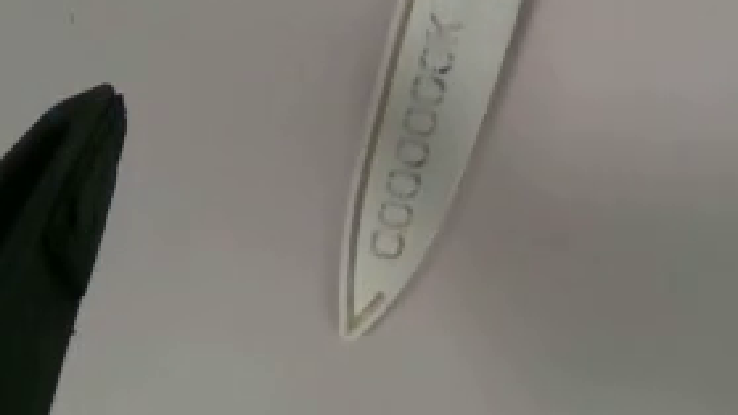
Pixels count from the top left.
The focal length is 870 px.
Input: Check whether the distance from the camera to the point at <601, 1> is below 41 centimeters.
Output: yes
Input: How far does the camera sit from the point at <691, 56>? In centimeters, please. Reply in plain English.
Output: From the lens, the point at <691, 56> is about 18.1 centimeters away.
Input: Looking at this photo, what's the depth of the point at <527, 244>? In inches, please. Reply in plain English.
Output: The range from the camera to the point at <527, 244> is 7.5 inches.
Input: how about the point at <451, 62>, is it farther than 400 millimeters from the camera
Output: no
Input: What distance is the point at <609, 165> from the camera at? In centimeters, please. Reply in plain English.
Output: Along the camera's viewing axis, the point at <609, 165> is 18.6 centimeters out.
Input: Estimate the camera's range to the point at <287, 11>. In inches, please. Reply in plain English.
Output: The distance from the camera to the point at <287, 11> is 7.4 inches.
